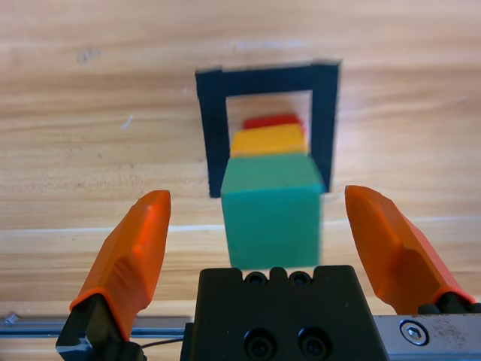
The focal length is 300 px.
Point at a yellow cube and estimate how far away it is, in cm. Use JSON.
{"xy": [268, 140], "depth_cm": 17.7}
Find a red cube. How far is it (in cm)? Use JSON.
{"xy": [272, 121], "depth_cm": 22.5}
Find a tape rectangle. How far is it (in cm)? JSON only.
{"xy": [212, 144], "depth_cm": 23.5}
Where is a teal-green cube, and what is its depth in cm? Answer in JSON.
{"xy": [272, 207], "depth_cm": 12.6}
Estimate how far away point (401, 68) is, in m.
0.20
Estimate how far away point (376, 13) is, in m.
0.19
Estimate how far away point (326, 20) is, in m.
0.20
